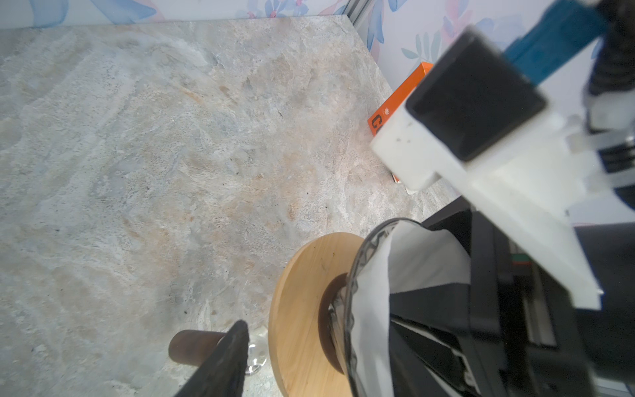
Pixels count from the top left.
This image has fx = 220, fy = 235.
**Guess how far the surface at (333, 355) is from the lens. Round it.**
0.14 m

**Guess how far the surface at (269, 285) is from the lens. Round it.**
0.26 m

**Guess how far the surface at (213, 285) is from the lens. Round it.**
0.23 m

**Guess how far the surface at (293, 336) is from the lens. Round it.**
0.14 m

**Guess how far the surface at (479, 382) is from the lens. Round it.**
0.09 m

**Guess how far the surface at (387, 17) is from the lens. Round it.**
0.50 m

